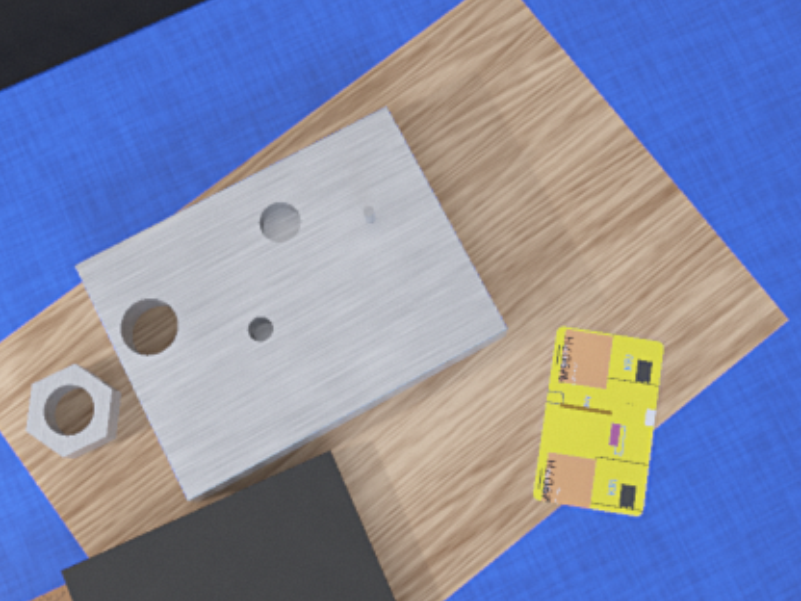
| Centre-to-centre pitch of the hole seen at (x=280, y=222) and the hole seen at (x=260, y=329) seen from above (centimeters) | 5.3 |
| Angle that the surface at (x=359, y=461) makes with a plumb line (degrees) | 90 |
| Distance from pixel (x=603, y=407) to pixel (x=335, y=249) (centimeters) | 15.4 |
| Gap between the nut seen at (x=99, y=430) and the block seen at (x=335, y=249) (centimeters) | 1.0 |
